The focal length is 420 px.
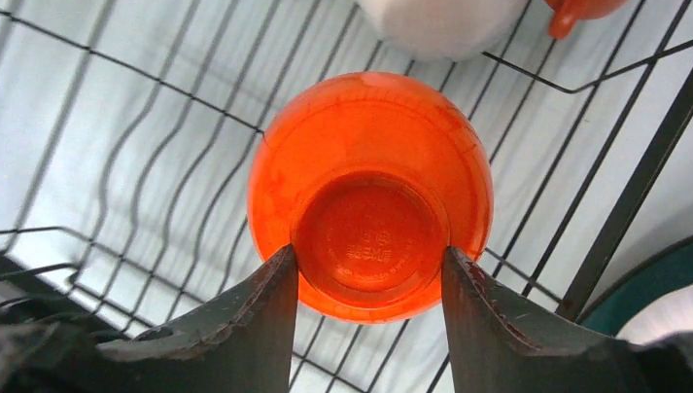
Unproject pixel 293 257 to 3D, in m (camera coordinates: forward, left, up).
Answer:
(0.134, 0.017, -0.019)

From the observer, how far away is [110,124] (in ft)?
1.124

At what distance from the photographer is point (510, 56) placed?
294 mm

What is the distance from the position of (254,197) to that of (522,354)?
0.116 metres

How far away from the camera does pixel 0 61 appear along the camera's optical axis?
0.355 m

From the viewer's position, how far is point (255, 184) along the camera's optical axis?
15.8 cm

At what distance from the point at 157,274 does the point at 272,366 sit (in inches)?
10.77

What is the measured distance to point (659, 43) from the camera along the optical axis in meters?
0.279

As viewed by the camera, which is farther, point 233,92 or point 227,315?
point 233,92

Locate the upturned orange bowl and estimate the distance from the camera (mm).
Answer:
(370,192), 133 mm

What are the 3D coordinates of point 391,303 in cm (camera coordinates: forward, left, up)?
(13.6, -1.5, -3.5)

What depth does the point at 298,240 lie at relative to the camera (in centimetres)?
13.6

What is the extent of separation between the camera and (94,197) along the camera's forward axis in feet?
1.140

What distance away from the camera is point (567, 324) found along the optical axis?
0.078 metres

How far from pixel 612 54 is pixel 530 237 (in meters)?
0.141

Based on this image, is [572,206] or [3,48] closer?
[572,206]

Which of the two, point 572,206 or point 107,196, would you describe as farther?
point 107,196

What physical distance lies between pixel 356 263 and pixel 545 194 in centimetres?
21.4
